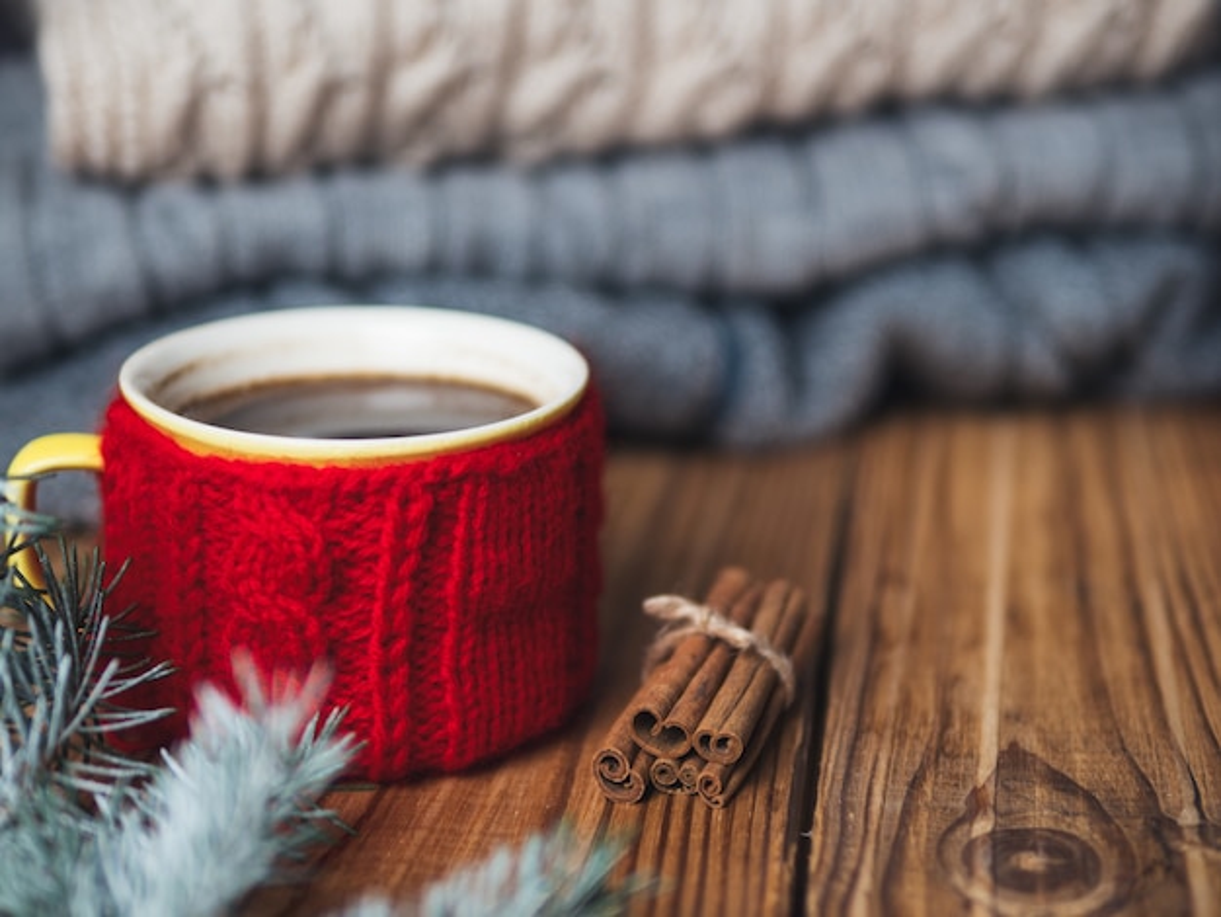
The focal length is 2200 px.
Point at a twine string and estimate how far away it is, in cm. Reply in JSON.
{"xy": [714, 629], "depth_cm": 40.8}
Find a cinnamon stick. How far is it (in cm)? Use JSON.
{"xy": [775, 707], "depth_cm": 40.4}
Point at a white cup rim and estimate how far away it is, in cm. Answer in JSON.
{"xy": [354, 352], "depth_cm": 43.3}
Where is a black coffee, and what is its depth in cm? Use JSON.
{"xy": [357, 408], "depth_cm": 43.2}
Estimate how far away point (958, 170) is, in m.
0.53
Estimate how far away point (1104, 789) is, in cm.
38.7
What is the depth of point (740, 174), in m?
0.53
